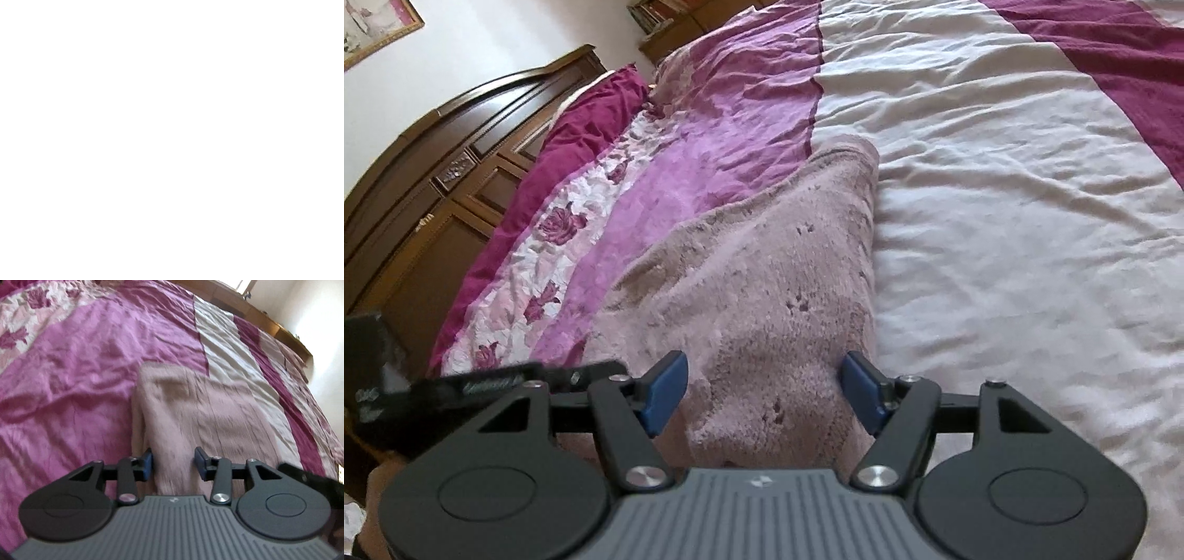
Which one is more distant from the lens: the spot at (209,443) or the wooden ledge at pixel (268,321)? Format: JSON
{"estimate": "wooden ledge at pixel (268,321)"}
Is the striped bedspread at pixel (86,366) nearer to the point the photo was taken from than the spot at (231,320)? Format: JSON
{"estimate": true}
Would you say the spot at (151,531) sits under 20 mm away from the camera? Format: JSON
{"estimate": false}
camera to the spot at (305,430) distance pls
Report lengths in millimetres. Format: JSON
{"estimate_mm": 410}
For the spot at (166,295) and the spot at (143,476), how much farther from the camera is the first (millimetres)? Format: JSON
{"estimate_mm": 515}
What's the camera's distance to the spot at (200,354) (millimetres)? Format: JSON
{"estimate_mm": 416}
How much is the distance from the striped bedspread at pixel (86,366) to the wooden ledge at pixel (268,321) (millimetres)? Format: JSON
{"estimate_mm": 2643}
